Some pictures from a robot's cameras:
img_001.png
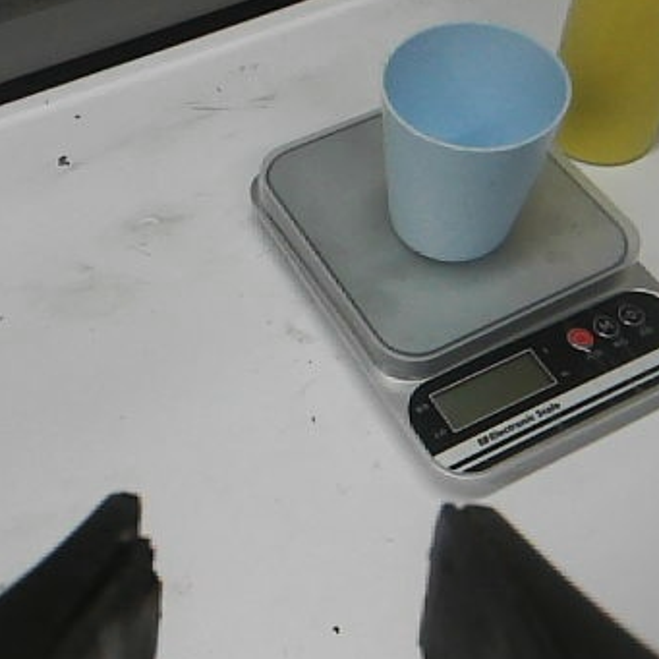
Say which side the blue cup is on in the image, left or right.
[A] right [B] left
[A]

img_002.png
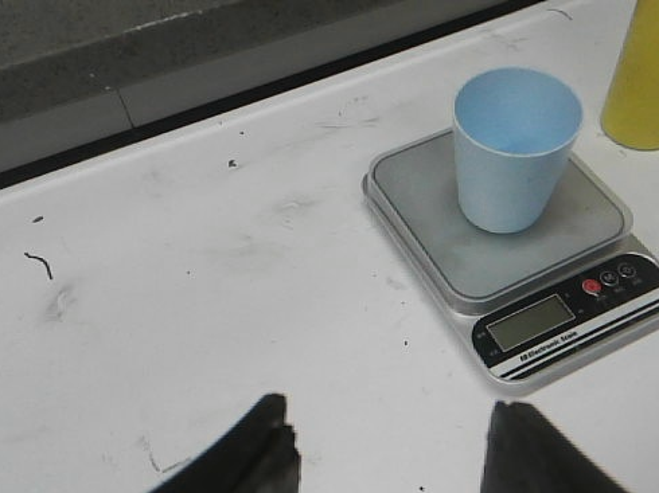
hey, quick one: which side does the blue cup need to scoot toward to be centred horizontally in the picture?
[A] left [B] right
[A]

